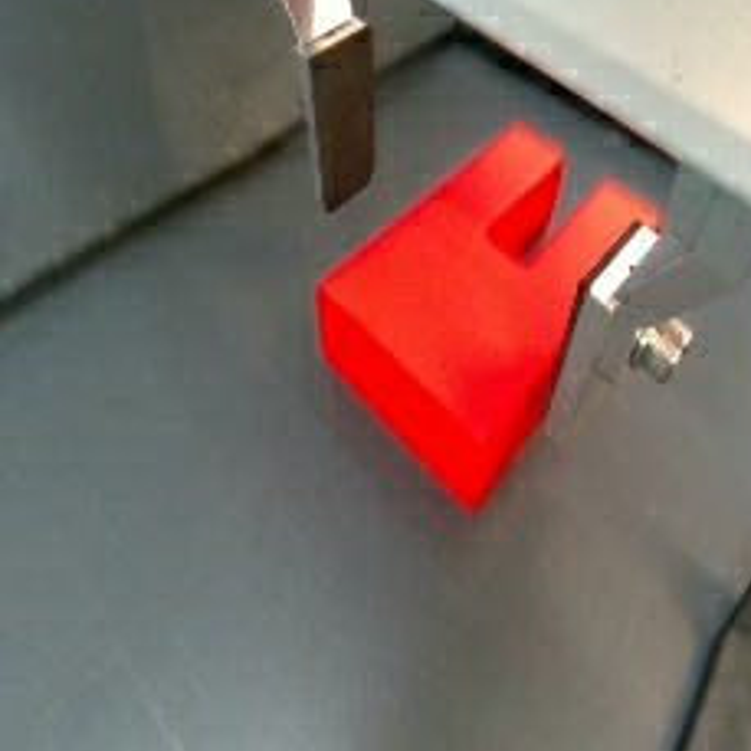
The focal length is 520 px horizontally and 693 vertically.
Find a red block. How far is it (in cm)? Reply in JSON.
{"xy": [454, 332], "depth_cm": 14.3}
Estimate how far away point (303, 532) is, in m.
0.138
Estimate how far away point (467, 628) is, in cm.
12.7
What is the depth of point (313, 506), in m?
0.141
